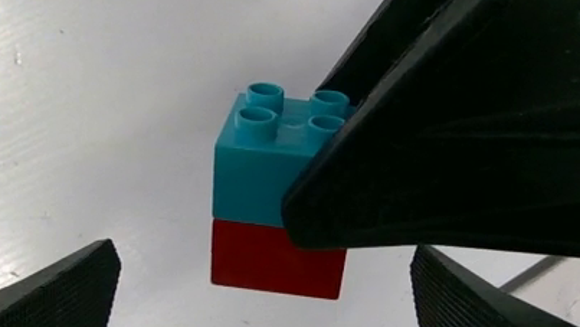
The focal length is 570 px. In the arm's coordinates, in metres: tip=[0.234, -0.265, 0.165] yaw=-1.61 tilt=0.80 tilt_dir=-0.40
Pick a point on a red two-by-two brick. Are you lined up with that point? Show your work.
Red two-by-two brick: pixel (259, 258)
Spot straight below the gripper: (262, 253)
Gap right in the picture ≈ -0.005 m
Gap up in the picture ≈ 0.003 m
Picture right, in the arm's axes = (cos(yaw), sin(yaw)) = (cos(-1.61), sin(-1.61)) = (-0.039, -0.999)
Picture up, in the arm's axes = (-sin(yaw), cos(yaw)) = (0.999, -0.039)
Move = gap right * picture right + gap up * picture up = -0.005 * (-0.039, -0.999) + 0.003 * (0.999, -0.039) = (0.003, 0.005) m
New position = tip + move = (0.234, -0.265) + (0.003, 0.005) = (0.237, -0.260) m
Length of the move = sqrt(0.003^2 + 0.005^2) = 0.006 m
Lined up (within 0.02 m)? 0.006 < 0.02, so yes
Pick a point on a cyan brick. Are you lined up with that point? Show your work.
Cyan brick: pixel (272, 133)
Spot straight below the gripper: (262, 253)
Gap right in the picture ≈ -0.004 m
Gap up in the picture ≈ 0.033 m
Picture right, in the arm's axes = (cos(yaw), sin(yaw)) = (cos(-1.61), sin(-1.61)) = (-0.039, -0.999)
Picture up, in the arm's axes = (-sin(yaw), cos(yaw)) = (0.999, -0.039)
Move = gap right * picture right + gap up * picture up = -0.004 * (-0.039, -0.999) + 0.033 * (0.999, -0.039) = (0.033, 0.003) m
New position = tip + move = (0.234, -0.265) + (0.033, 0.003) = (0.267, -0.262) m
Length of the move = sqrt(0.033^2 + 0.003^2) = 0.033 m
Lined up (within 0.02 m)? 0.033 >= 0.02, so no
